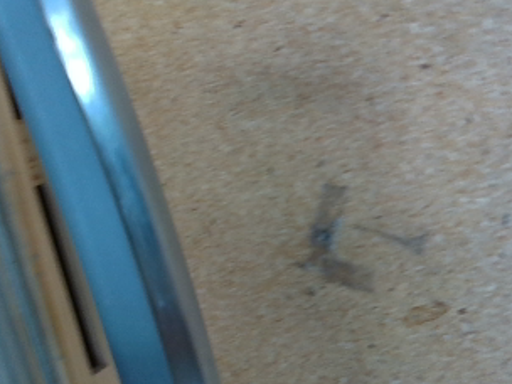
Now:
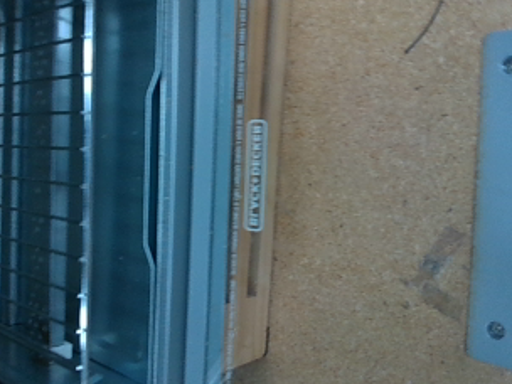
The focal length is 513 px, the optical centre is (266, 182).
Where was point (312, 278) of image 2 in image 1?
[203, 293]
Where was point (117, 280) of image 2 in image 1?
out of view
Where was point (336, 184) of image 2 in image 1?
[189, 174]
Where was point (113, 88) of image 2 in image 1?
out of view
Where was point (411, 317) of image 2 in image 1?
[322, 303]
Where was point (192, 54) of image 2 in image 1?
out of view
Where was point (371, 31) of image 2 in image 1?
out of view
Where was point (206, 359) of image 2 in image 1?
out of view
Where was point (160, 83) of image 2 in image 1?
out of view
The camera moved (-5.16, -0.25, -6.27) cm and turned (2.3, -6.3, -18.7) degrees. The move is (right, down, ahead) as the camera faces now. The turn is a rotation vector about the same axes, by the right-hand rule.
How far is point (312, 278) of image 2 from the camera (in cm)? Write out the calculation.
In image 1: (203, 293)
Lens distortion: small
Without the rotation = (203, 293) rotated by (-2.3, 6.3, 18.7) degrees = (223, 296)
Shift in x = 223 − 312 = -89 px
Pixels from centre = 223 − 266 = -43 px
Depth = (focal length × move right − pixels from centre × move ahead) ÷ shift = (513 × (-5.16) − (-43) × (-6.27)) ÷ (-89) = (-2647.08 − 269.61) ÷ (-89) = -2916.69 ÷ (-89) = 32.8 cm
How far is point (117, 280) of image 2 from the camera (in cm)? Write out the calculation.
In image 1: out of view, so can't triangulate
Depth ≈ 35.0 cm
